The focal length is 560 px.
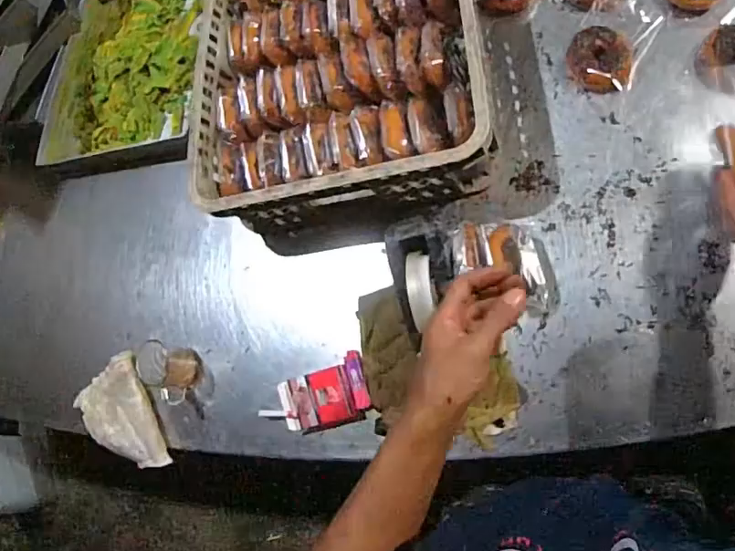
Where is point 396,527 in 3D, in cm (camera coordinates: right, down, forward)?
(1.6, 21.0, 43.5)

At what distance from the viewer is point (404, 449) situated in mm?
429

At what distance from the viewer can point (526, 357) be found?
0.66 meters

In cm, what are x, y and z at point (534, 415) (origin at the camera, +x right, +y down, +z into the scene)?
(19.4, 17.3, 64.3)

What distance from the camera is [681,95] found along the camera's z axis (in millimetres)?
627

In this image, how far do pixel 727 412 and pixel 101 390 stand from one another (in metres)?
0.92

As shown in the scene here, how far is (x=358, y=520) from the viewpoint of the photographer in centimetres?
44.4

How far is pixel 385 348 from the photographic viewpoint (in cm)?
71.7

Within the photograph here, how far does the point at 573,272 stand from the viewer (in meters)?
0.66

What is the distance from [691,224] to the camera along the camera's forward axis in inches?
24.06

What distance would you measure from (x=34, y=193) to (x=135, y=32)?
1.279ft

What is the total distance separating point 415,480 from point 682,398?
360mm

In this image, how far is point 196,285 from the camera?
0.84m

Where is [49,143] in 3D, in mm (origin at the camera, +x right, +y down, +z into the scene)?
(-658, -234, 987)

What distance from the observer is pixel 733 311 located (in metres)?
0.57
